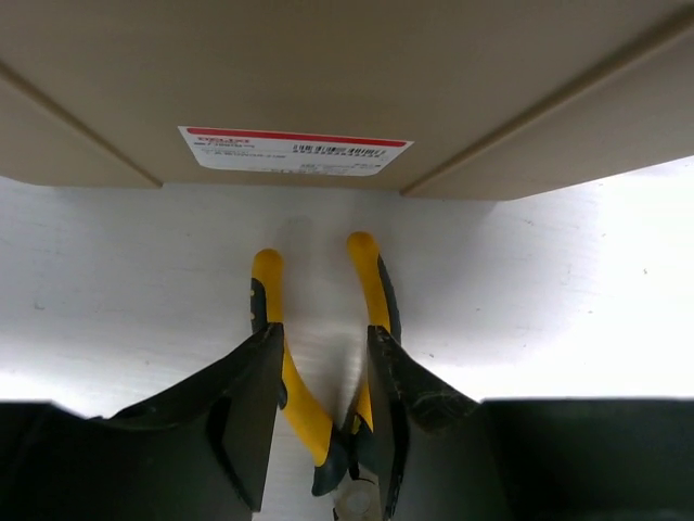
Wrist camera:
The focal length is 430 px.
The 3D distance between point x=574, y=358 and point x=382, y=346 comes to 117 mm.
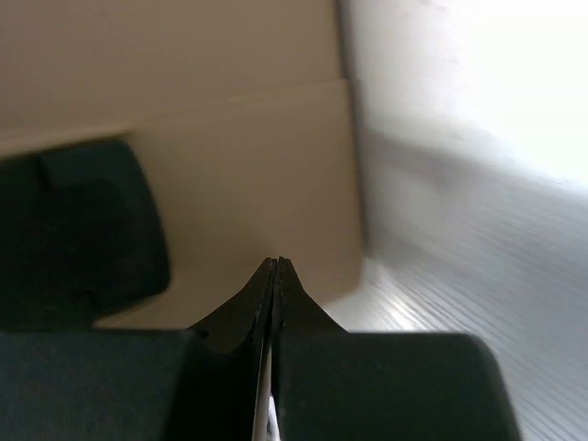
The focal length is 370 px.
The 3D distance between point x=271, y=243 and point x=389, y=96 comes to 74 mm.
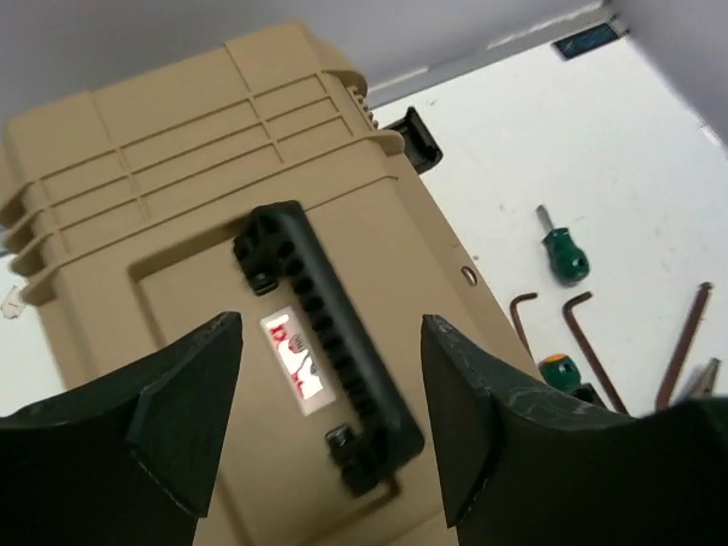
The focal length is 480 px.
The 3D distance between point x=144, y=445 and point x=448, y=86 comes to 603 mm.
